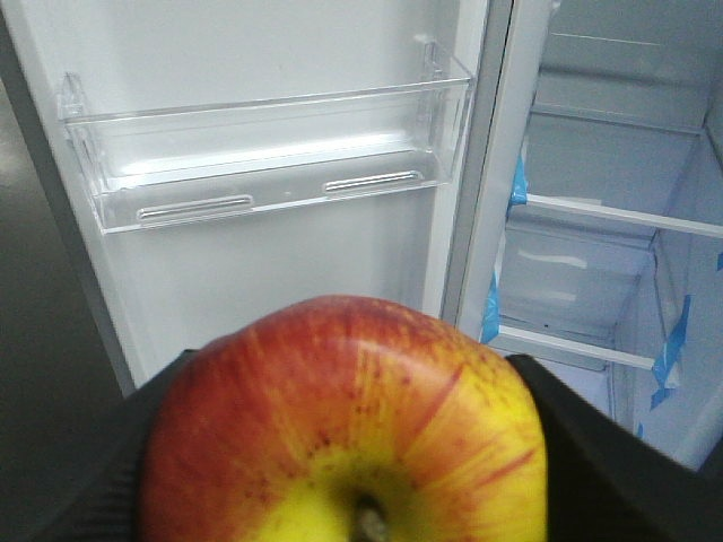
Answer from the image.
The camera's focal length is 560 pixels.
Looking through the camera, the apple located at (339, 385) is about 8 cm away.
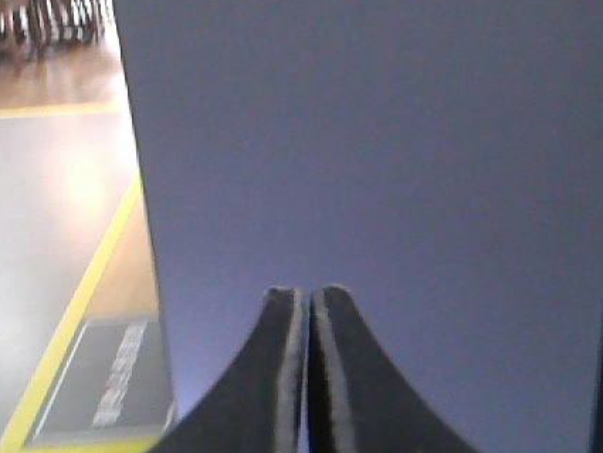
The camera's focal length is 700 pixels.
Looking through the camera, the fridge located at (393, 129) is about 54 cm away.
